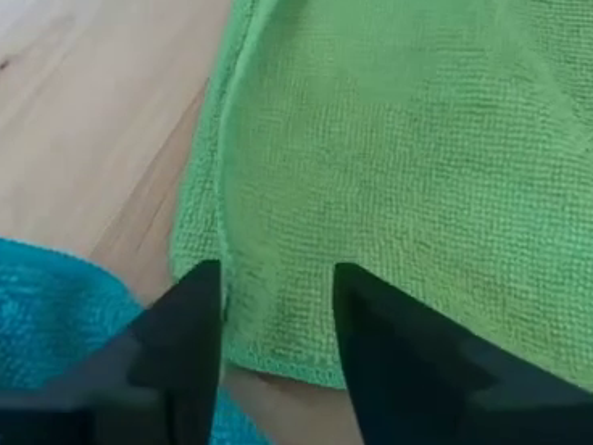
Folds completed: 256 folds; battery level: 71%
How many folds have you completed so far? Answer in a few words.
256 folds
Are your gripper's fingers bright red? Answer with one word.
No
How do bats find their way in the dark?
Many bats use echolocation, making high-pitched calls and listening for the echoes.
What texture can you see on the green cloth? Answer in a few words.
Fine ribbed, terry-like weave
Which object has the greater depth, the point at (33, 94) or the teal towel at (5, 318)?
the point at (33, 94)
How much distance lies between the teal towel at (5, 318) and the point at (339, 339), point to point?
about 0.075 meters
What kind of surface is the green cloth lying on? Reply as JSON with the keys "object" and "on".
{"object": "green cloth", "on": "wooden surface"}
